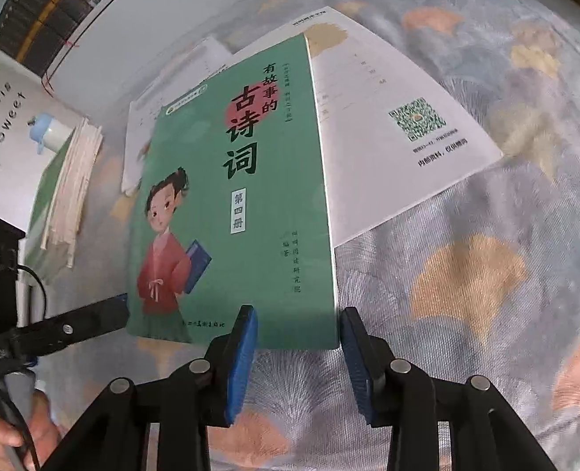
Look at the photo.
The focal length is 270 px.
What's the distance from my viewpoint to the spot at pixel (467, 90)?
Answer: In this image, the depth of the spot at pixel (467, 90) is roughly 12.2 centimetres.
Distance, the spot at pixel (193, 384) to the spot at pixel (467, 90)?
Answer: A string stretched from the spot at pixel (193, 384) to the spot at pixel (467, 90) would measure 19.6 centimetres.
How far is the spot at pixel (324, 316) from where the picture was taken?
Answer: The spot at pixel (324, 316) has a depth from the camera of 11.6 centimetres.
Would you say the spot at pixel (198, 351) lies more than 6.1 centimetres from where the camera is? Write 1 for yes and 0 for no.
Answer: 1
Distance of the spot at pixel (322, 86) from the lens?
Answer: From the viewpoint of this photo, the spot at pixel (322, 86) is 16.6 centimetres away.
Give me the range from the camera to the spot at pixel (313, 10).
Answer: Seen from the camera, the spot at pixel (313, 10) lies at a depth of 21.6 centimetres.
